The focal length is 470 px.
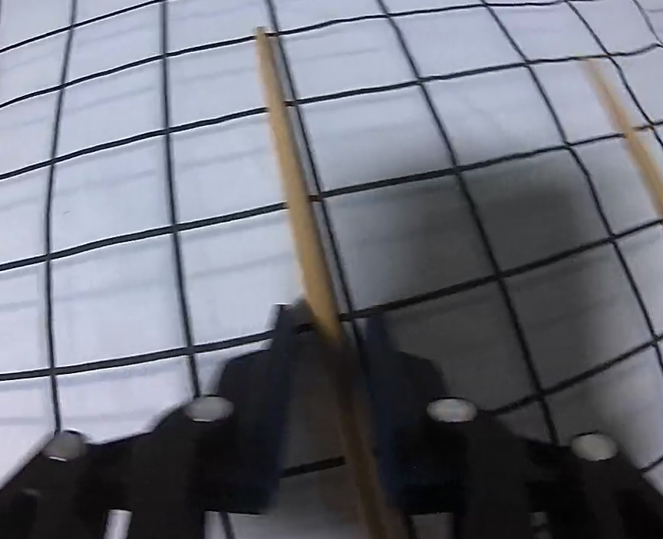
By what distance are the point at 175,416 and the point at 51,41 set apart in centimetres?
19.0

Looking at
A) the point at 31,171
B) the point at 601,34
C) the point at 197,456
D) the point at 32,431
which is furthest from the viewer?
the point at 601,34

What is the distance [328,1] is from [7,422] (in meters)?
0.204

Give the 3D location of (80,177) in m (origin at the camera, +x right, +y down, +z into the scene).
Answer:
(-0.089, -0.030, 0.149)

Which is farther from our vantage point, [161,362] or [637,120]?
[637,120]

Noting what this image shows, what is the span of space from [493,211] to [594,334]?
0.053m

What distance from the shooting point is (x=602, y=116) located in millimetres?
158

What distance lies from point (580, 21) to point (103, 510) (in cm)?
24.5

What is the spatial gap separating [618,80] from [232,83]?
0.162 metres

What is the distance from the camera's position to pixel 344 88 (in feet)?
0.531

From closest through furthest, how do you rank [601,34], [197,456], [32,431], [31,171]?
[197,456] < [32,431] < [31,171] < [601,34]

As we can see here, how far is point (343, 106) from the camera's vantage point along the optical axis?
159 millimetres

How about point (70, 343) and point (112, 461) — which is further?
point (70, 343)

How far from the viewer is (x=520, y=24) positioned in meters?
0.174

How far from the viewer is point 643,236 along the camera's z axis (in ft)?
0.468

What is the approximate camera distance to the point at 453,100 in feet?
0.526

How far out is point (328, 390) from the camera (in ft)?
0.417

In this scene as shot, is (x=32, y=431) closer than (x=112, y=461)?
No

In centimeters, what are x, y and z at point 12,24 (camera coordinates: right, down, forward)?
(-16.2, -11.6, 17.3)

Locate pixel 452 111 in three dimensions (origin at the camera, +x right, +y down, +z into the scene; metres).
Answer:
(0.044, -0.056, 0.159)

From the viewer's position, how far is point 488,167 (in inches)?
5.97

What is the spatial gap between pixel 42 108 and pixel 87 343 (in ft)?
0.336

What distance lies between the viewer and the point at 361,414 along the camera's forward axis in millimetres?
124
